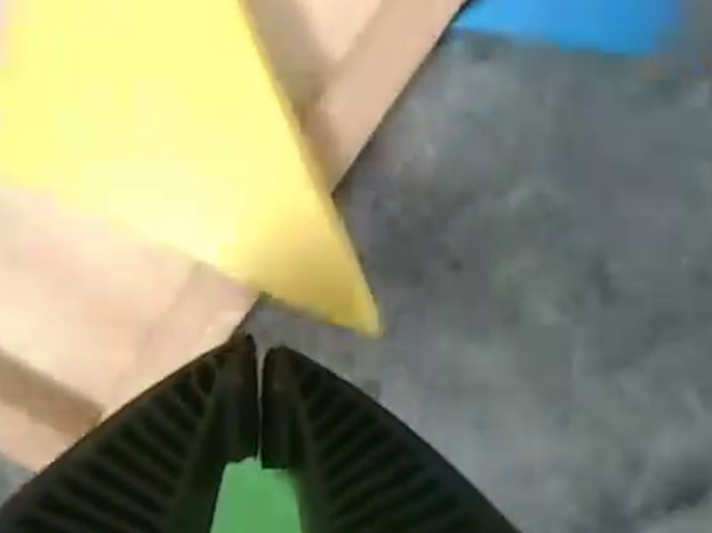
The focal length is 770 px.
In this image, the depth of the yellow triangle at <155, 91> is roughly 12.4 centimeters.
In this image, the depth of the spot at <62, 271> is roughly 13.6 centimeters.
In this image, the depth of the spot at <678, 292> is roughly 14.9 centimeters.
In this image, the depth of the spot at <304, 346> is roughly 14.8 centimeters.
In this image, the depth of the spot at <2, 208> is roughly 13.1 centimeters.
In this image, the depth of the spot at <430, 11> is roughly 12.3 centimeters.
